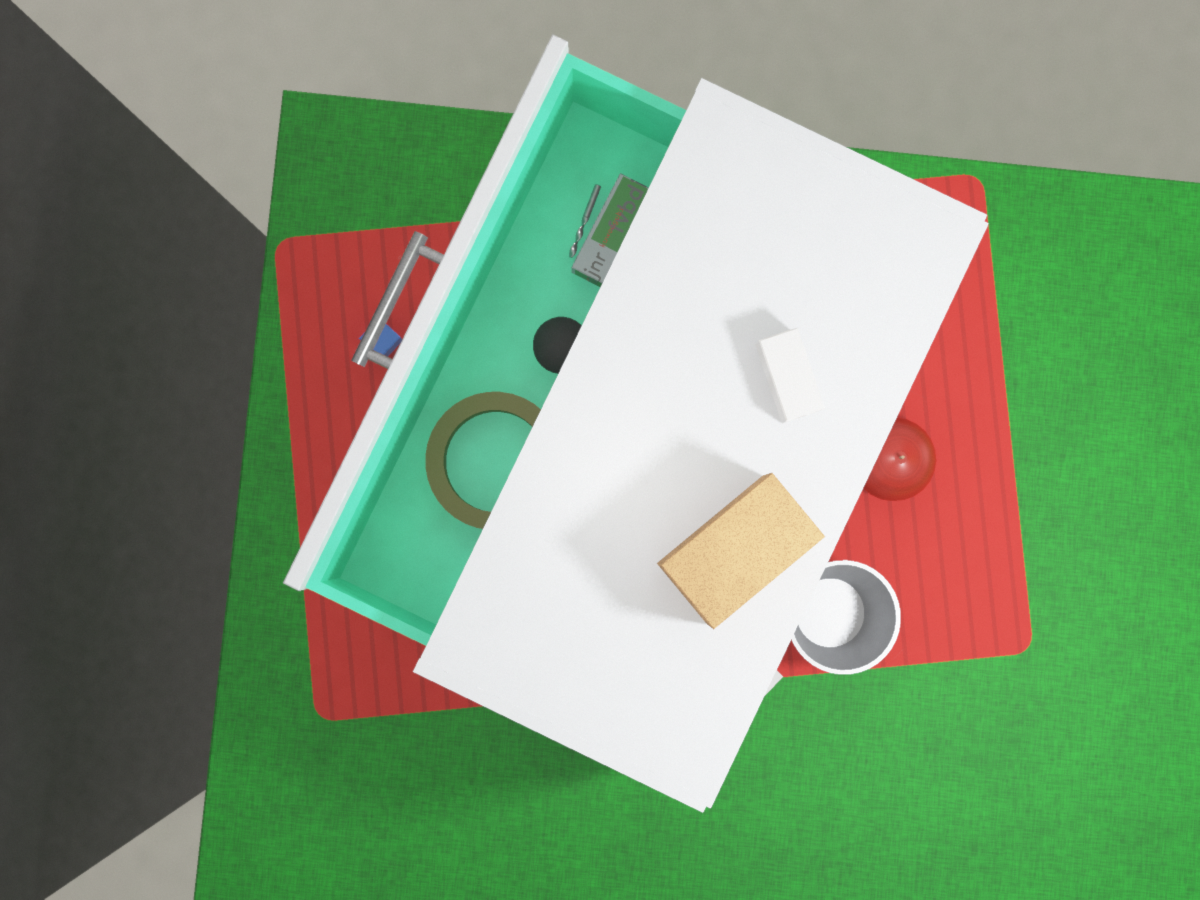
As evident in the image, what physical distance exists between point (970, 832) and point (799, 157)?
604 millimetres

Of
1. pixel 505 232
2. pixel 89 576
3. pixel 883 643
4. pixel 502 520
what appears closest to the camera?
pixel 502 520

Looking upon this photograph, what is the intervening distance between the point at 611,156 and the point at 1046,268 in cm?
40.4

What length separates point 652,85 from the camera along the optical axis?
2.410 m

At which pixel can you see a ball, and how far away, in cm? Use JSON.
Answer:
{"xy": [555, 342], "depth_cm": 125.5}

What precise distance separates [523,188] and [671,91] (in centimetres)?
120.1

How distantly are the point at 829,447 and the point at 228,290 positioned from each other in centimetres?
117.2

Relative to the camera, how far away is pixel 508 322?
4.258ft

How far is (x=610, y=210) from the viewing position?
4.182ft

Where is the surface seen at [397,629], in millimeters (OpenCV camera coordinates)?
(-141, 125, 1191)

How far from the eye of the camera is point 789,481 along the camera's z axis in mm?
1165

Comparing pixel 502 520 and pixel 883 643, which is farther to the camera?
pixel 883 643

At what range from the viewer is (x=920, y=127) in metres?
2.411

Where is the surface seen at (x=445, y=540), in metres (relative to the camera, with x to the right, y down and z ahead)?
(-0.117, 0.068, 1.289)

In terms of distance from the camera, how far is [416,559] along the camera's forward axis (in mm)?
1289

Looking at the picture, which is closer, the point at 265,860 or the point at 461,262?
the point at 461,262

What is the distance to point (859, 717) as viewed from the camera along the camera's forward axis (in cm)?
143.0

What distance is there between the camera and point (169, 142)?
2400mm
